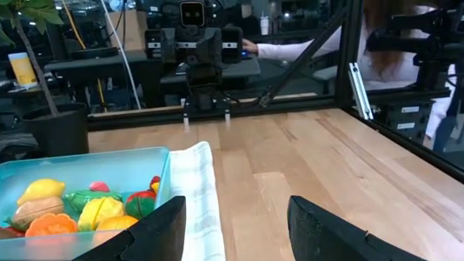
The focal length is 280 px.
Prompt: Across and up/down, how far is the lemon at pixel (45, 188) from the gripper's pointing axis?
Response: left by 23.9 cm, then down by 11.1 cm

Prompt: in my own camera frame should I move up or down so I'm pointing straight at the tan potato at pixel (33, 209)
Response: down

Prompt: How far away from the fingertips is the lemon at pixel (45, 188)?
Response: 36.1 cm

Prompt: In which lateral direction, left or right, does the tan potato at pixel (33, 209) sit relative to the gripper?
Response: left

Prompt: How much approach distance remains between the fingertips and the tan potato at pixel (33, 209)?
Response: 21.9 cm

